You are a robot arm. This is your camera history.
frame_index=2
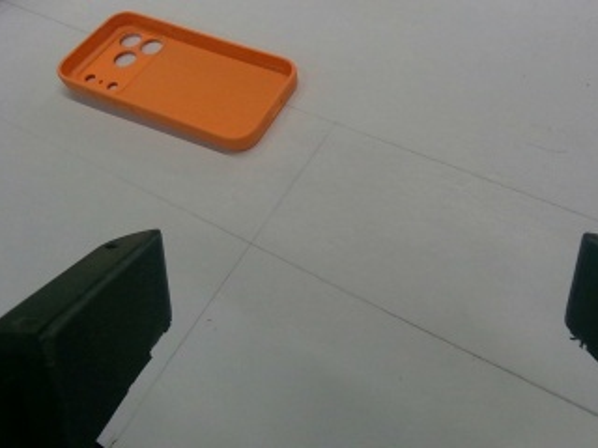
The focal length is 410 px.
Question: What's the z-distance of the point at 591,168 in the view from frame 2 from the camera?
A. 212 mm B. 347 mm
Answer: A

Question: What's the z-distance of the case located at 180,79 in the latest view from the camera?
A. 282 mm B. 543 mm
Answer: A

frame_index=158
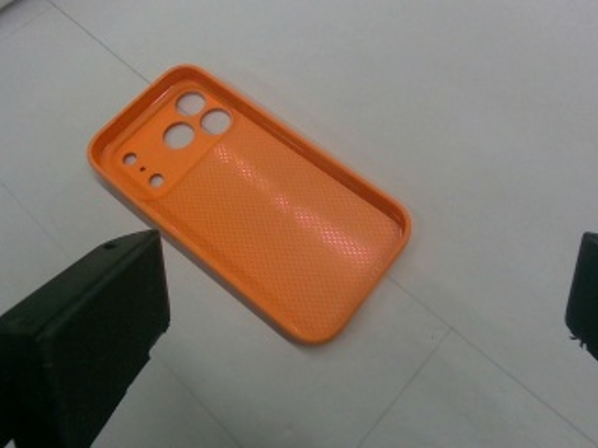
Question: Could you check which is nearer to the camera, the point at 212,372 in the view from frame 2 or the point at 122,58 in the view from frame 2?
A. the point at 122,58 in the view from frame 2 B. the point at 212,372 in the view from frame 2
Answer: B

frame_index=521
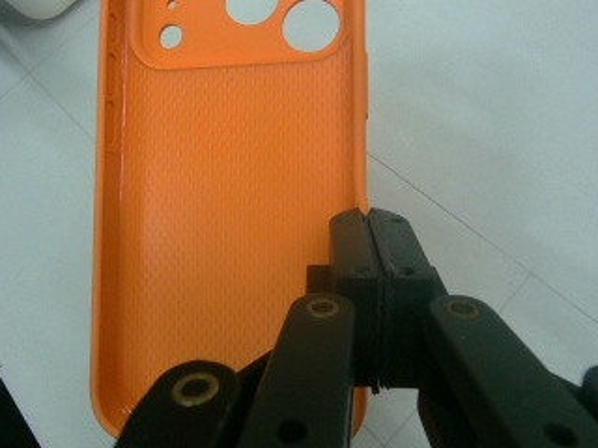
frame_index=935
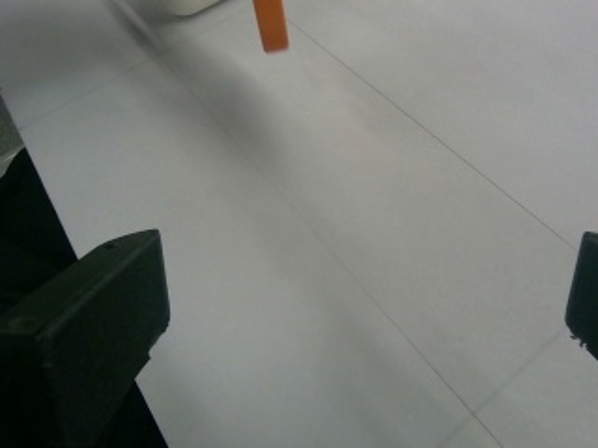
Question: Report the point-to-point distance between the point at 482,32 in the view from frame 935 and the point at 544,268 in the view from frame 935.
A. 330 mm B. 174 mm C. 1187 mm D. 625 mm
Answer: B

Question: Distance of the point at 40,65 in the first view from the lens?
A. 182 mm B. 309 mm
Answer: B

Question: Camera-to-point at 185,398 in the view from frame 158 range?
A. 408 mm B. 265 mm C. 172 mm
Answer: C

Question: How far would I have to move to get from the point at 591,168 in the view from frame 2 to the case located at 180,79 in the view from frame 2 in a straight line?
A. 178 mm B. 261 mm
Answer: B

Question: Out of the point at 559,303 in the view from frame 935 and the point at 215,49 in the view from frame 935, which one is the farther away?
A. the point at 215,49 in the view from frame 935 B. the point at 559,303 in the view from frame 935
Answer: A

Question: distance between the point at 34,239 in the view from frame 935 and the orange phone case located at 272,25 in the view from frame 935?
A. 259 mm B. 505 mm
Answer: A

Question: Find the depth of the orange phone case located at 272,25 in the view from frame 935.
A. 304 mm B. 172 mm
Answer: B

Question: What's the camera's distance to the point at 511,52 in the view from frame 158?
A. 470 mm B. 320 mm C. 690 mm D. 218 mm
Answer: D

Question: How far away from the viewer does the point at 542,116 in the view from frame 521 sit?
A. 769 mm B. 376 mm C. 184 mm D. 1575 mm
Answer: C

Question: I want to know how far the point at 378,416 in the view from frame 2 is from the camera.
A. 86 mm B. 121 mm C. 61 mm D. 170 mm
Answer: D

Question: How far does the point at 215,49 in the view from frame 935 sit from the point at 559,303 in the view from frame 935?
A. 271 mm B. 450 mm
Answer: A

